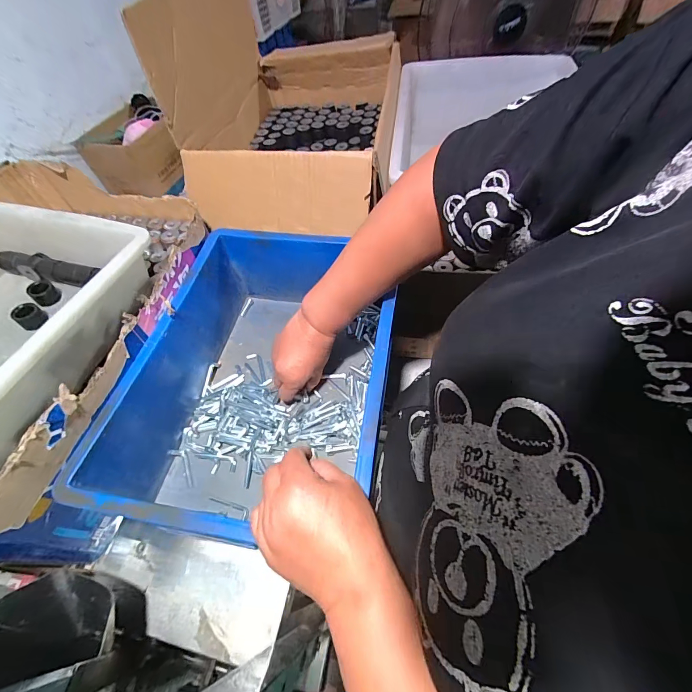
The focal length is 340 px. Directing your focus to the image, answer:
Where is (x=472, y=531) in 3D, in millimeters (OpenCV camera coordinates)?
(59, 87, 160)

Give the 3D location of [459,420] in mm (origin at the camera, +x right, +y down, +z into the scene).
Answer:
(63, 42, 190)

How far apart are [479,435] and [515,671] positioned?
91 mm

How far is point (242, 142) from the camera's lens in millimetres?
868

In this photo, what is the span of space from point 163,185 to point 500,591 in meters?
1.443

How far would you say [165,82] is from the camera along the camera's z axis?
1.616ft

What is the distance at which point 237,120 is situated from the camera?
84.5 cm

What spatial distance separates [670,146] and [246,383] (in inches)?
19.92

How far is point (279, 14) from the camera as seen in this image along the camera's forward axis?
160.8 cm

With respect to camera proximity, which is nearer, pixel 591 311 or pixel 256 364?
pixel 591 311

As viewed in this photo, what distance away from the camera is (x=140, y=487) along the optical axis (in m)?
0.411

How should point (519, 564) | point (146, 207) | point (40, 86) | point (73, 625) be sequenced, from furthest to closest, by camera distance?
point (40, 86) > point (146, 207) > point (73, 625) > point (519, 564)

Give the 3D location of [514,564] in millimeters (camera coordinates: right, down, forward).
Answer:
(70, 91, 142)

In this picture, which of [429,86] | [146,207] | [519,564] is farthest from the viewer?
[429,86]

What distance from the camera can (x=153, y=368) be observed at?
430 mm

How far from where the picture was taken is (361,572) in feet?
0.761

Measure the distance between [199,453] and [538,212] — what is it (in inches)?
18.79

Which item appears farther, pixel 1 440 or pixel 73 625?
pixel 73 625

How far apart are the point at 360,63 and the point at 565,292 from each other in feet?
2.861

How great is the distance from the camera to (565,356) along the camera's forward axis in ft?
0.523

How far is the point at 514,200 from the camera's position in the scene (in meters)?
0.254

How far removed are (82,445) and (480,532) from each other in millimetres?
377
